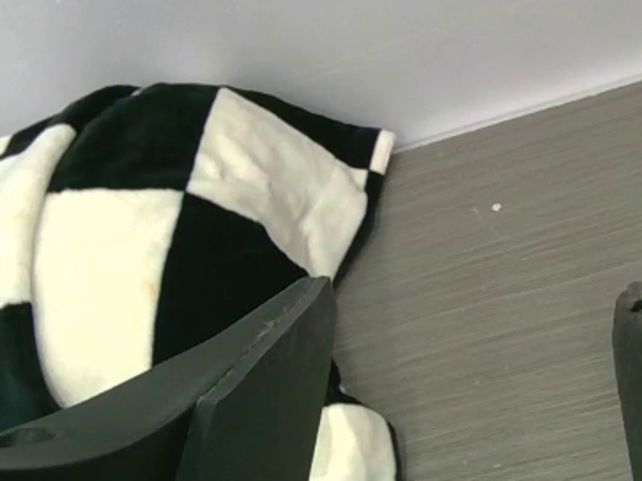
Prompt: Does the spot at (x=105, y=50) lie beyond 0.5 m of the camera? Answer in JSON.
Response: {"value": true}

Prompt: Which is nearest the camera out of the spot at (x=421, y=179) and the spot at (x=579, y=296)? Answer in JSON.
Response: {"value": "spot at (x=579, y=296)"}

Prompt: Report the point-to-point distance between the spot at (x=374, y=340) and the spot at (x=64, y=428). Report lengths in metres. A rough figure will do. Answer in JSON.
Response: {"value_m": 0.51}

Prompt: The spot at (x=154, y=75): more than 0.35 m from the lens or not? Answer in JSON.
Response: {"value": true}

